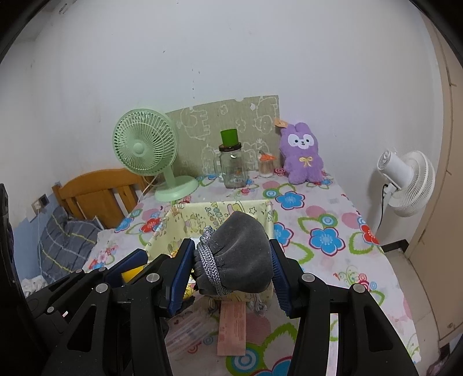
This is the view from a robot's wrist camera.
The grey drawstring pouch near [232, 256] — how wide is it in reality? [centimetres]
Approximately 4.8 centimetres
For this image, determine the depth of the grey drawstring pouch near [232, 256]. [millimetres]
Approximately 103 millimetres
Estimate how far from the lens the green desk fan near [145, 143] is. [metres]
Approximately 0.441 metres
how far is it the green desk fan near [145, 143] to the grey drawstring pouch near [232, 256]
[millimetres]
Approximately 454 millimetres
